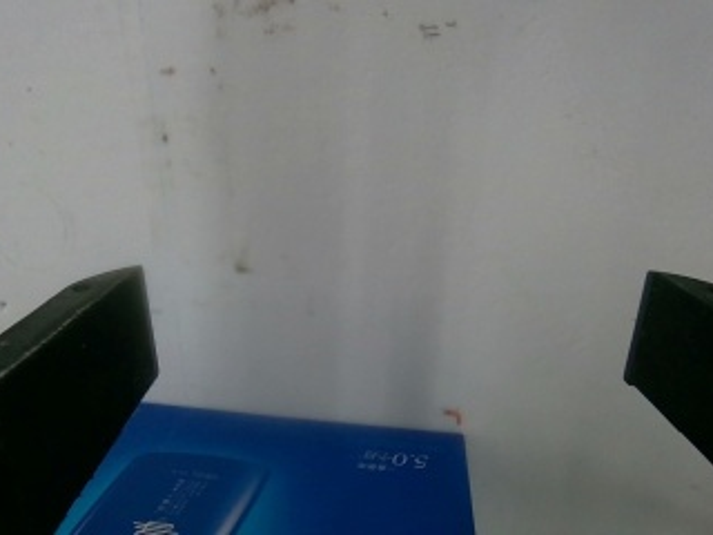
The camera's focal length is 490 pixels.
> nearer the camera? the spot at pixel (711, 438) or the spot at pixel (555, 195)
the spot at pixel (711, 438)
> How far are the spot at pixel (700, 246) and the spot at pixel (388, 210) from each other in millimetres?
141 millimetres
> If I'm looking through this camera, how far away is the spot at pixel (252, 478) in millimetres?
217 millimetres
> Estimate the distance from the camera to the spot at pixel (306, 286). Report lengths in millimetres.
250 millimetres
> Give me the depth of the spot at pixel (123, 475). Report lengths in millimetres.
215 millimetres
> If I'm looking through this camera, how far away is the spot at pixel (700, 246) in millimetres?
221 millimetres
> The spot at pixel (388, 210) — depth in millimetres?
235 millimetres
